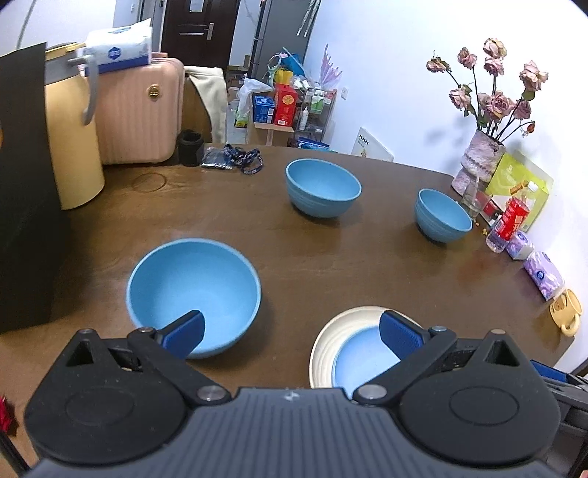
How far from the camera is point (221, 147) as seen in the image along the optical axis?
0.683m

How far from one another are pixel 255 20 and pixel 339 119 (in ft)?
10.701

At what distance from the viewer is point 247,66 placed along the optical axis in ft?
12.619

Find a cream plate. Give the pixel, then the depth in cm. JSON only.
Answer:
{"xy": [330, 334], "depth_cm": 33.7}

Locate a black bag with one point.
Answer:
(25, 220)

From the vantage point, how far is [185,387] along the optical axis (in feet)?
0.201

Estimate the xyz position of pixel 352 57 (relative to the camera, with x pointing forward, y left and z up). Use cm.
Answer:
(168.6, -44.8, 142.6)

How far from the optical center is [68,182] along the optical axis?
0.378 meters

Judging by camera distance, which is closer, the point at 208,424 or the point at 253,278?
the point at 208,424

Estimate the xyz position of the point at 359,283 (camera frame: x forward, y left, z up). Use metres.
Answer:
(0.444, -0.110, -0.061)

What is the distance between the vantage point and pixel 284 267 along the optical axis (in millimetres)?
434

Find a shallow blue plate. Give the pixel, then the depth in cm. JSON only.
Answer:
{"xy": [362, 362], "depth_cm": 32.2}

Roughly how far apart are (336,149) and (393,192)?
1480 millimetres

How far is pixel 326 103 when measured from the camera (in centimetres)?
201.1

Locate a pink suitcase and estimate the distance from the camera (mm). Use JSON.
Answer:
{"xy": [139, 114], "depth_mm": 466}

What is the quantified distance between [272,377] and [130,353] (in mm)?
254

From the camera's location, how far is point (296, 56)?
2395mm

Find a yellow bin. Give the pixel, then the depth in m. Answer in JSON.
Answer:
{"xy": [71, 147], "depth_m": 0.346}

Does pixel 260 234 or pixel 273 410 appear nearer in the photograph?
pixel 273 410

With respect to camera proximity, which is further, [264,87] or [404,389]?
[264,87]

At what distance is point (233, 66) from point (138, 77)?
4500 millimetres

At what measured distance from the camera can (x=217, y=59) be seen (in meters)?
3.727
